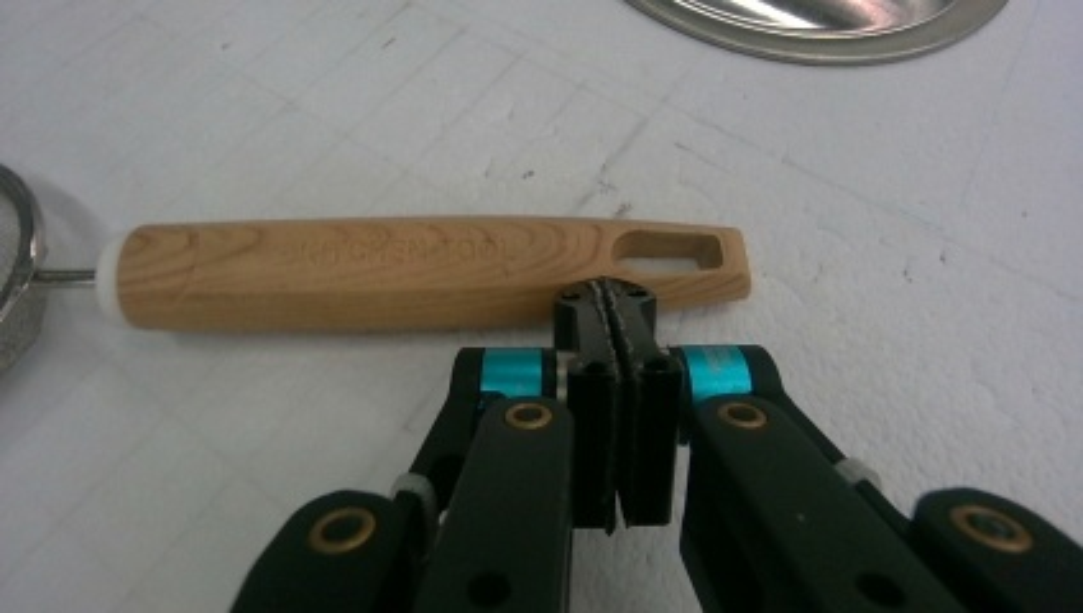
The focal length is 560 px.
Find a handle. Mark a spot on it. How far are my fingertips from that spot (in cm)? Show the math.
Where the fingertips would meet: pixel (584, 338), depth ≈ 11.2 cm
Handle: pixel (384, 272), depth ≈ 10.0 cm
Ahead = object depth - fingertip depth = 10.0 - 11.2 = -1.2 cm
Right of the fingertips ≈ -3.7 cm
Down from the fingertips ≈ -1.3 cm
Straight-line distance = sqrt(ahead^2 + right^2 + down^2) = sqrt((-1.2)^2 + (-3.7)^2 + (-1.3)^2) = 4.1 cm
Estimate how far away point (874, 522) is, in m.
0.050
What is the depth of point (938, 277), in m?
0.117
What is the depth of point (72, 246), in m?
0.120
